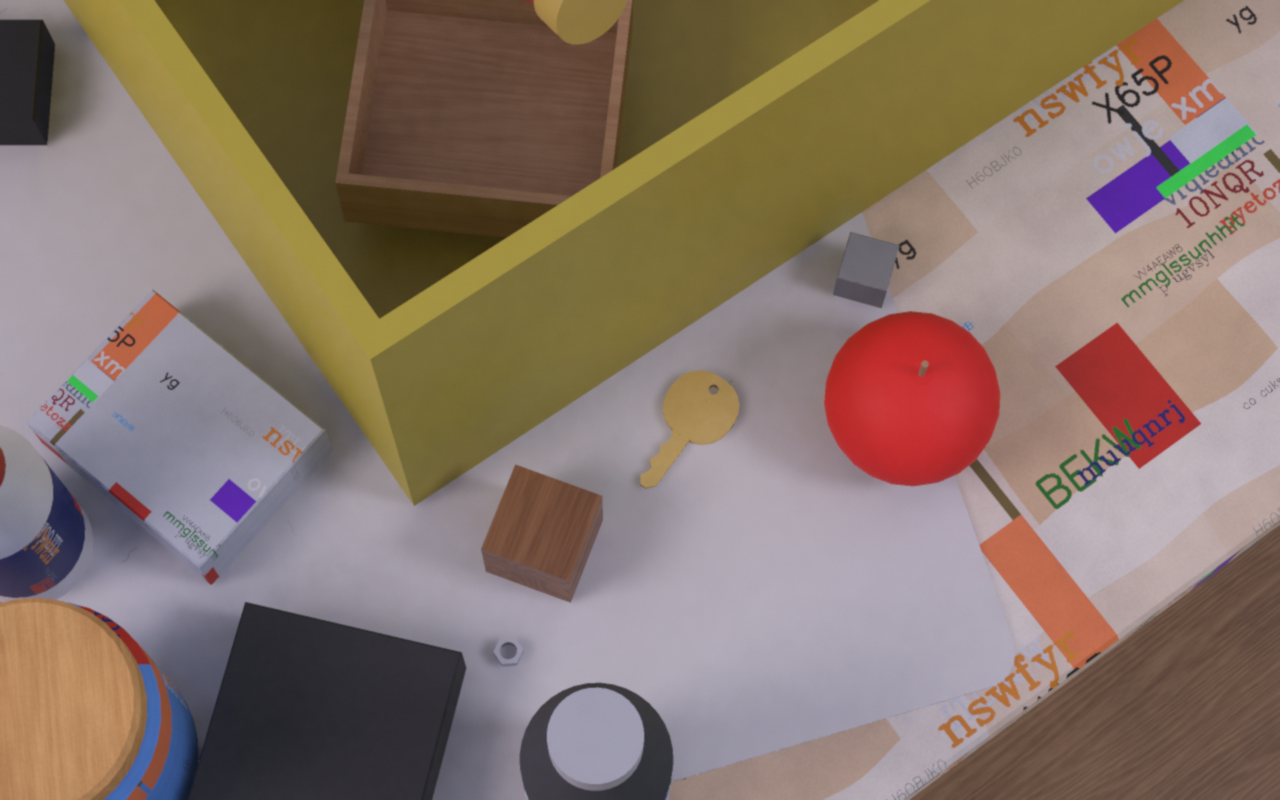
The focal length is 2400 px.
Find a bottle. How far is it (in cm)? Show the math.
Pixel: (596, 747)
Opposite edges: (522, 741), (670, 741)
Apparent span = 670 - 522 = 148 px
Real span ≈ 4.8 cm
Depth = focal length * real span / apparent span = 2400 * 4.8 / 148 = 77.8 cm
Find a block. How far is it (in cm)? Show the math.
Pixel: (866, 270)
Opposite edges: (857, 301), (874, 238)
Apparent span = sqrt((874 - 857)^2 + (301 - 238)^2) = 65 px
Real span ≈ 2.6 cm
Depth = focal length * real span / apparent span = 2400 * 2.6 / 65 = 96.0 cm
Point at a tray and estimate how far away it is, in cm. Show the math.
Pixel: (476, 115)
Opposite edges: (349, 97), (620, 124)
Apparent span = sqrt((620 - 349)^2 + (124 - 97)^2) = 272 px
Real span ≈ 10.1 cm
Depth = focal length * real span / apparent span = 2400 * 10.1 / 272 = 89.1 cm
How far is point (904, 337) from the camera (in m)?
0.869
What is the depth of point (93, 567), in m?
0.898
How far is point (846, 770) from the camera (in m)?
0.879
